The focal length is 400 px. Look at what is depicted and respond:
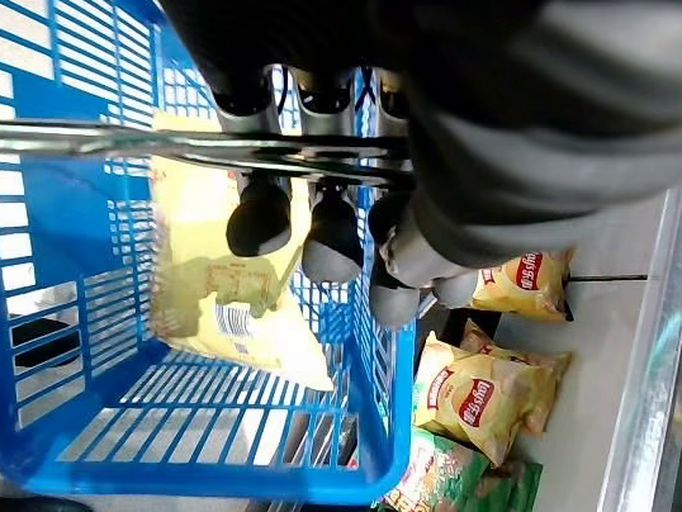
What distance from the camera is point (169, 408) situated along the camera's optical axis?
267 millimetres

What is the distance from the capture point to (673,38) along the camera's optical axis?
0.042 m

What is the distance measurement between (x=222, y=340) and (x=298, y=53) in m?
0.226

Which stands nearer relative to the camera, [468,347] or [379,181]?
[379,181]

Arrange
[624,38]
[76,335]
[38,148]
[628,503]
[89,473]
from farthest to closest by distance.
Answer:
[628,503], [76,335], [89,473], [38,148], [624,38]

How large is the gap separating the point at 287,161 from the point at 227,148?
0.017 meters

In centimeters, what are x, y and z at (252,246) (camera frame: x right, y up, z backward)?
(-2.7, 0.3, -12.3)

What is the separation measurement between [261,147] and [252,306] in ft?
0.537

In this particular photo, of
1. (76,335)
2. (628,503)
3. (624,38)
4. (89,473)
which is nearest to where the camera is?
(624,38)

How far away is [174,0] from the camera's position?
70 millimetres

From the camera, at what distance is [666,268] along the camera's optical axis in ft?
1.555

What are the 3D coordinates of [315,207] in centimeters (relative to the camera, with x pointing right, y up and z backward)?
(-1.0, 1.8, -14.7)

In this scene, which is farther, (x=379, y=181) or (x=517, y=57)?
(x=379, y=181)

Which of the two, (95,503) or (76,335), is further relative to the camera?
(95,503)

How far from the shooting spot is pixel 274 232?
126 mm

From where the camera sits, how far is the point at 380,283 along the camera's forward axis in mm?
127

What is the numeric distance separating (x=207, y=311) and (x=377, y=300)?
7.03 inches

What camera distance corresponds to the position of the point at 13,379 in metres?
0.220

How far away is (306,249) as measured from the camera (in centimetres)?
13.3

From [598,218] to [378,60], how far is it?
4.7 centimetres

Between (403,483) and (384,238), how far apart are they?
62.5cm

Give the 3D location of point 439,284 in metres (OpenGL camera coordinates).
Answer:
(0.031, -0.009, -0.126)

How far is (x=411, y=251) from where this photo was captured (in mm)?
101
